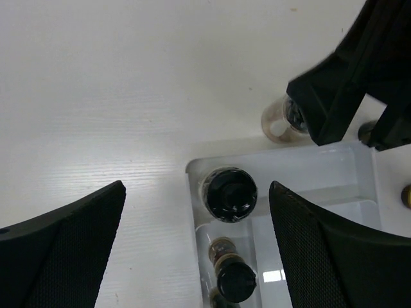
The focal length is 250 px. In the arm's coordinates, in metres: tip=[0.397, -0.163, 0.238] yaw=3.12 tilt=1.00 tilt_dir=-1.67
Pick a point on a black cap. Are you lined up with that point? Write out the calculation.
Black cap: at (231, 194)
Going straight down, the gripper lands at: (183, 184)
Offset right in the picture ≈ 0.038 m
Offset up in the picture ≈ -0.008 m
Picture right, in the arm's axes = (cos(yaw), sin(yaw)) = (cos(3.12), sin(3.12)) = (-1.000, 0.022)
Picture up, in the arm's axes = (-sin(yaw), cos(yaw)) = (-0.022, -1.000)
Move = offset right × picture right + offset up × picture up = 0.038 × (-1.000, 0.022) + (-0.008) × (-0.022, -1.000) = (-0.038, 0.009) m
Goal = tip + move = (0.397, -0.163) + (-0.038, 0.009) = (0.359, -0.154) m
Distance to move = √((-0.038)² + 0.009²) = 0.039 m
Lined up (within 0.02 m)? 0.039 ≥ 0.02, so no
